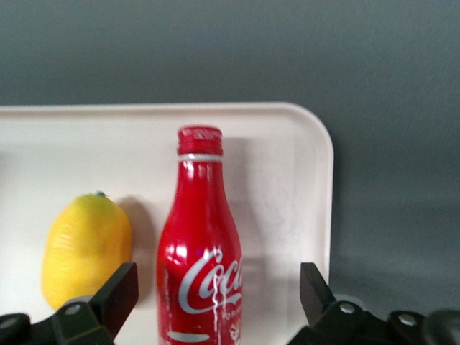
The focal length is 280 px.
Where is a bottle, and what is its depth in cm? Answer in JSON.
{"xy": [198, 259], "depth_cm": 14.8}
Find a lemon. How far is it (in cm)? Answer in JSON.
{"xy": [90, 236], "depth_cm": 15.9}
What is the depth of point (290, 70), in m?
0.200
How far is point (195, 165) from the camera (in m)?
0.162
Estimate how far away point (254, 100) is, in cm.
20.3
